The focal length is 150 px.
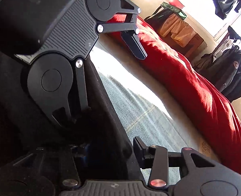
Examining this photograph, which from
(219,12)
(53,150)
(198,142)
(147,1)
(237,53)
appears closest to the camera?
(53,150)

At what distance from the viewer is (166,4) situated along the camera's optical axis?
1527 millimetres

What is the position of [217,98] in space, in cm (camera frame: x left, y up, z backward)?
(-40.8, 0.2, -52.8)

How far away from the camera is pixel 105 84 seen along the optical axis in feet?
1.02

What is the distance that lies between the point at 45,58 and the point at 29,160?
2.56 inches

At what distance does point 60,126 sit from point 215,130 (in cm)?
52.9

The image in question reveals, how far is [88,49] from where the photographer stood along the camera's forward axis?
4.57 inches

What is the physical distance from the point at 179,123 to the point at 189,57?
1.40m

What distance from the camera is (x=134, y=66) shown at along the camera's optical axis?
48.3 centimetres

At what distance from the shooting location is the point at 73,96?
121 mm

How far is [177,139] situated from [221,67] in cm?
113.1

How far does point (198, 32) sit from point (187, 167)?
2251 millimetres

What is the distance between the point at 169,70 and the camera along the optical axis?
1.603ft

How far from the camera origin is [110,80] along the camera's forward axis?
330mm

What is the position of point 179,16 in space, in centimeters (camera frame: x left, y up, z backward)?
(-65.4, 90.0, -138.0)

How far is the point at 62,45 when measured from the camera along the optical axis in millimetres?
95

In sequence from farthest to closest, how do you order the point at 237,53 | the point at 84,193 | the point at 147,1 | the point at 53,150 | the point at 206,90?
the point at 147,1
the point at 237,53
the point at 206,90
the point at 53,150
the point at 84,193

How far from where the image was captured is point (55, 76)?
98mm

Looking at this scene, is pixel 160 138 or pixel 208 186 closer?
pixel 208 186

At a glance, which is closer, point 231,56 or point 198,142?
point 198,142

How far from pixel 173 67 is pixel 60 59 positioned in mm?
454

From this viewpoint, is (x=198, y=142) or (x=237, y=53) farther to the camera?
(x=237, y=53)

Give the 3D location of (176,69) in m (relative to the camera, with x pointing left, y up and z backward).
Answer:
(-0.193, 0.097, -0.481)
